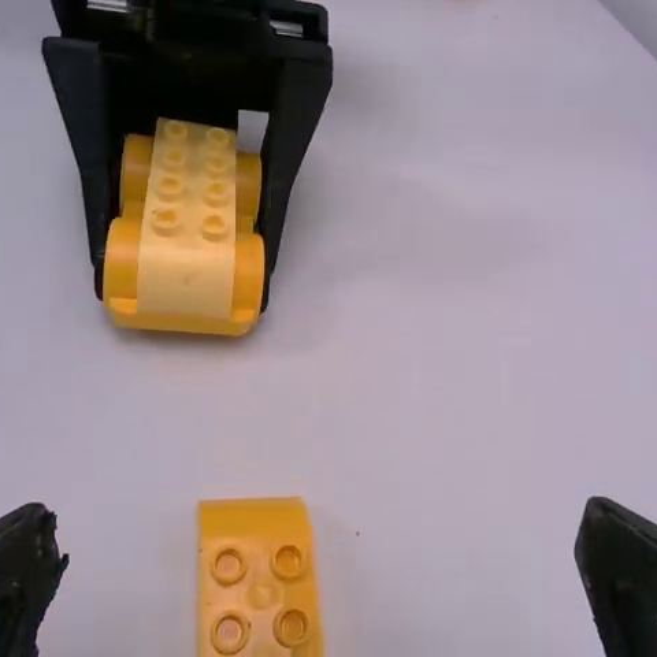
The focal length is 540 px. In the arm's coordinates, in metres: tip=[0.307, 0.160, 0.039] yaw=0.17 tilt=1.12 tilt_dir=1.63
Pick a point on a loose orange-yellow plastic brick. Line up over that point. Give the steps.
Loose orange-yellow plastic brick: pixel (259, 575)
Where the gripper would land: (273, 600)
Error right in the picture ≈ -0.004 m
Error up in the picture ≈ 0.007 m
Picture right, in the arm's axes = (cos(yaw), sin(yaw)) = (cos(0.17), sin(0.17)) = (0.986, 0.169)
Picture up, in the arm's axes = (-sin(yaw), cos(yaw)) = (-0.169, 0.986)
Move = error right · picture right + error up · picture up = -0.004 · (0.986, 0.169) + 0.007 · (-0.169, 0.986) = (-0.005, 0.006) m
Goal = tip + move = (0.307, 0.160) + (-0.005, 0.006) = (0.302, 0.166) m
Distance to move = √((-0.005)² + 0.006²) = 0.008 m
Lined up to begin with (within 0.02 m)? 0.008 < 0.02, so yes
